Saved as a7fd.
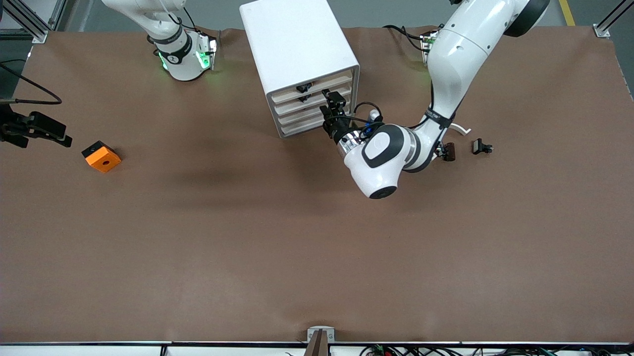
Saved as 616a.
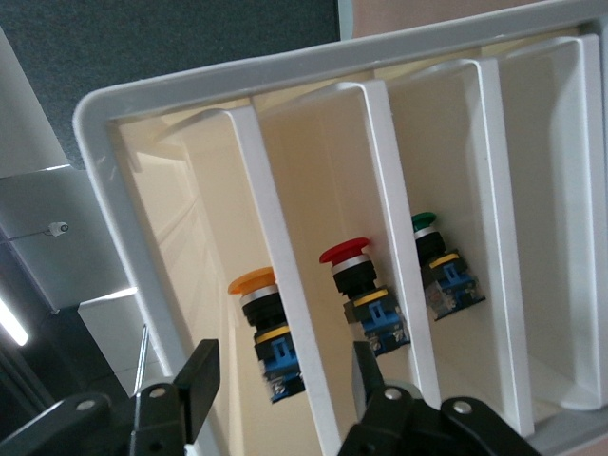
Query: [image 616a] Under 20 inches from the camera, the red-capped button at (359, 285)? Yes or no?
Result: Yes.
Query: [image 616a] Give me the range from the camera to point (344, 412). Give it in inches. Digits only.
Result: 8.9
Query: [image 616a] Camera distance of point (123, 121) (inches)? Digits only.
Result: 6.2
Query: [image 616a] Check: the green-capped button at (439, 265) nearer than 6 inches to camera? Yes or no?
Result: No.
